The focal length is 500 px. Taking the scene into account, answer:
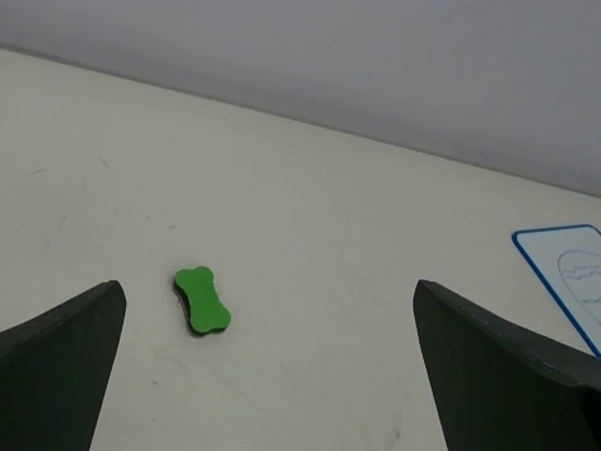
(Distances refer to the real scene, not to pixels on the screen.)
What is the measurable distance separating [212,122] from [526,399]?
0.660 meters

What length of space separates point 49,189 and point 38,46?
0.926 ft

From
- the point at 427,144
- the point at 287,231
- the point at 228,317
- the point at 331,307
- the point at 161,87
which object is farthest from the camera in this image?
the point at 427,144

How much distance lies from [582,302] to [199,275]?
55.0 cm

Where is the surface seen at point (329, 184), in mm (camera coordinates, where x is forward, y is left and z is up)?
(698, -39, 57)

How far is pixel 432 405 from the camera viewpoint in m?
0.516

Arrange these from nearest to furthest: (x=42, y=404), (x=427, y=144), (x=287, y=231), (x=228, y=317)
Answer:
(x=42, y=404) < (x=228, y=317) < (x=287, y=231) < (x=427, y=144)

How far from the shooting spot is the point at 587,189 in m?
0.952

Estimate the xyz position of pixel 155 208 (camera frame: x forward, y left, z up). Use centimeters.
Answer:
(56.3, 16.5, 1.9)

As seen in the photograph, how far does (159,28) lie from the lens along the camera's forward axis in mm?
681

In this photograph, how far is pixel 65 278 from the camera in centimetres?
46.7

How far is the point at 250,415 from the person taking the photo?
1.456ft

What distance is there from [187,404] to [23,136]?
1.220 ft

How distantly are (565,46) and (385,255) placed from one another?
41.4 cm

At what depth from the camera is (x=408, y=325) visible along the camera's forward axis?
57.6 centimetres

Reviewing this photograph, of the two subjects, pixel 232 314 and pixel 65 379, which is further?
pixel 232 314

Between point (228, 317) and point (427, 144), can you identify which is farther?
point (427, 144)

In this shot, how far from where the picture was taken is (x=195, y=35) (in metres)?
0.690

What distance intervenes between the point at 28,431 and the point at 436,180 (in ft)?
2.491

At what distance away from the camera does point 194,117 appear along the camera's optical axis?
69.5 centimetres

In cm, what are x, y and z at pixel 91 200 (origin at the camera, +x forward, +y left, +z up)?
(54.0, 23.2, 2.7)

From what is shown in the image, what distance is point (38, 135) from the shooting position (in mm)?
577

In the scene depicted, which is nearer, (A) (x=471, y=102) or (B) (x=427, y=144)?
(A) (x=471, y=102)
